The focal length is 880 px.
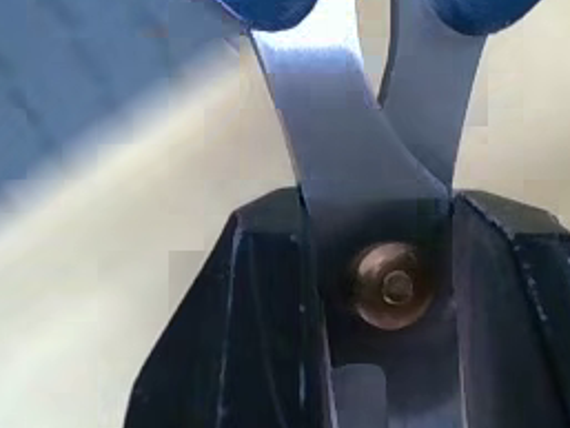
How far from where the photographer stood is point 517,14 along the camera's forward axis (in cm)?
9.3

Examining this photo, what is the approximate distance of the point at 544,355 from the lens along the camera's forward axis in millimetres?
71

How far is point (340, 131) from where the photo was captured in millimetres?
92

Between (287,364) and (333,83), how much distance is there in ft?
0.11

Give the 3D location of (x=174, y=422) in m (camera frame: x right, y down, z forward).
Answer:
(-0.008, 0.016, 0.068)

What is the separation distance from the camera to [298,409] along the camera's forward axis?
0.218ft

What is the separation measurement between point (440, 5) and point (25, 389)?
0.23 metres

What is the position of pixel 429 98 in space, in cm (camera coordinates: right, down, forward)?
(1.6, -1.3, 9.5)

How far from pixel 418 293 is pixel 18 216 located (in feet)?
0.79

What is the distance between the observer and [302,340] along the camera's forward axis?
0.07 metres

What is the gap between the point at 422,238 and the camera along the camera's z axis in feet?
0.32

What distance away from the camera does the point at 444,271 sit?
0.322 ft

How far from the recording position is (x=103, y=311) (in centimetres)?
28.8

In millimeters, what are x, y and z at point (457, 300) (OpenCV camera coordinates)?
(19, 10, 98)

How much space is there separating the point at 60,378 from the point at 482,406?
21.4 cm

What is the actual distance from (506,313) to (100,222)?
239mm

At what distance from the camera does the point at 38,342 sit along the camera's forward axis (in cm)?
28.7

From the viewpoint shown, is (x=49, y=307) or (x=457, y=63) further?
(x=49, y=307)

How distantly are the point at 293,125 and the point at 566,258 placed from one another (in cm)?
3.1
